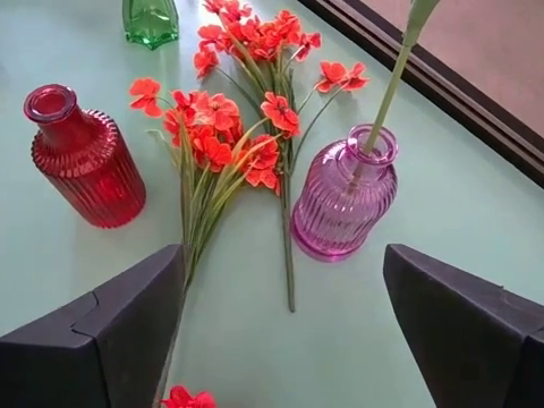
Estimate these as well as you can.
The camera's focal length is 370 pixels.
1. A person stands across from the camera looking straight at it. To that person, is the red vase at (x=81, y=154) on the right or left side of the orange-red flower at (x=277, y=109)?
Right.
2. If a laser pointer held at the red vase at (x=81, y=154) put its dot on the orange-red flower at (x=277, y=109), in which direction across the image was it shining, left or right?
Right.
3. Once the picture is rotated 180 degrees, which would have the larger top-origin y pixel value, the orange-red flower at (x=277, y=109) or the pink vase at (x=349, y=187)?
The orange-red flower.
